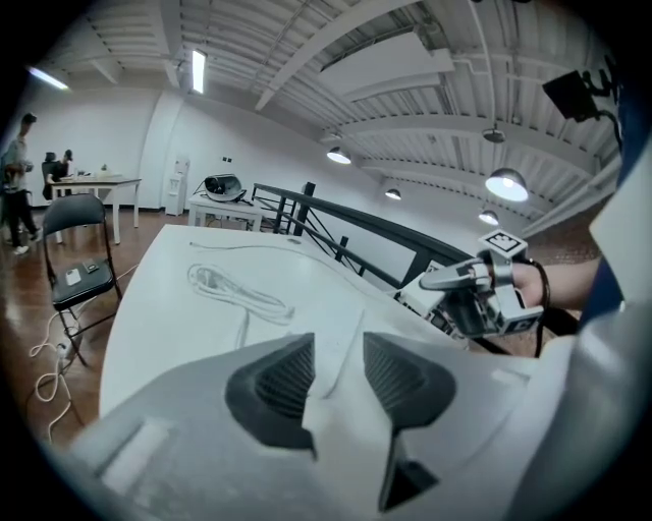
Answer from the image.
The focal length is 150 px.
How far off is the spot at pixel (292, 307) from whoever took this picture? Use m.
0.268 metres
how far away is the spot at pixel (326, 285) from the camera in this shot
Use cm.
40.4 centimetres
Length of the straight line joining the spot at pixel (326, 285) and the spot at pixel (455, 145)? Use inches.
134.8 inches
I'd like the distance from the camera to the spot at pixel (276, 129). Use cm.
276.6 centimetres
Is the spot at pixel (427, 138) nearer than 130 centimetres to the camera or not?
no
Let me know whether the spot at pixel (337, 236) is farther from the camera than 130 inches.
yes
